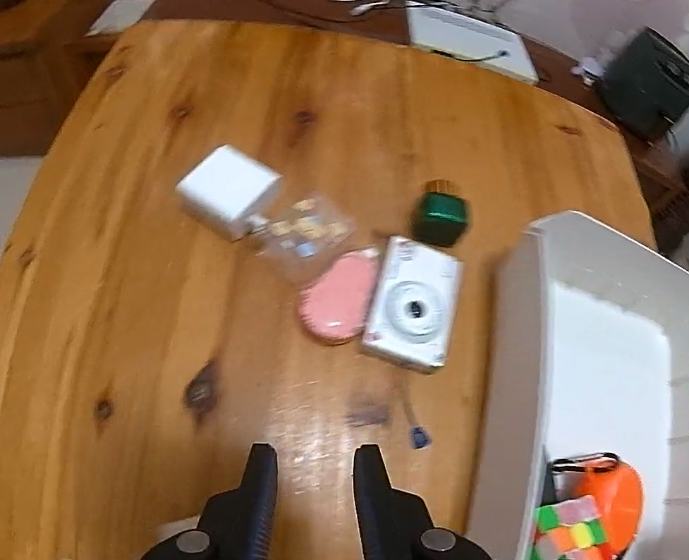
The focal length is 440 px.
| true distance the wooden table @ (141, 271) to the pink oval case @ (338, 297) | 0.15 m |
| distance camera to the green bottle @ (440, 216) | 0.32 m |
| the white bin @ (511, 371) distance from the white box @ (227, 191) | 0.23 m |
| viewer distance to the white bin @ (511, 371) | 0.27 m |
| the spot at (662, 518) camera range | 0.28 m |
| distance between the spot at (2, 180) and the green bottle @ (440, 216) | 1.35 m |
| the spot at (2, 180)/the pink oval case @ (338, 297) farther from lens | the spot at (2, 180) |
